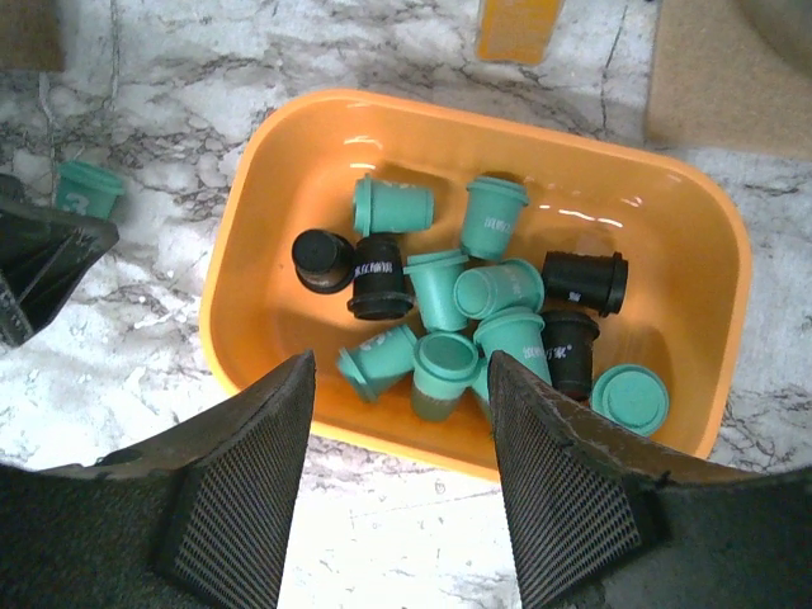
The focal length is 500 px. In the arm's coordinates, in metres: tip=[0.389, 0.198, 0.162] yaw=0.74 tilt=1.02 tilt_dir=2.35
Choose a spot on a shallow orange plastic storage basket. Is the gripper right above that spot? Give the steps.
Shallow orange plastic storage basket: pixel (602, 197)
Where the gripper would land: (413, 372)
Offset right in the picture ≈ 0.105 m
Offset up in the picture ≈ 0.095 m
Picture right, in the arm's axes = (cos(yaw), sin(yaw)) = (cos(0.74), sin(0.74)) = (0.738, 0.674)
Picture up, in the arm's axes = (-sin(yaw), cos(yaw)) = (-0.674, 0.738)
Move = offset right × picture right + offset up × picture up = 0.105 × (0.738, 0.674) + 0.095 × (-0.674, 0.738) = (0.013, 0.141) m
Goal = tip + move = (0.389, 0.198) + (0.013, 0.141) = (0.402, 0.339) m
Distance to move = √(0.013² + 0.141²) = 0.142 m
Lined up (within 0.02 m)? 0.142 ≥ 0.02, so no
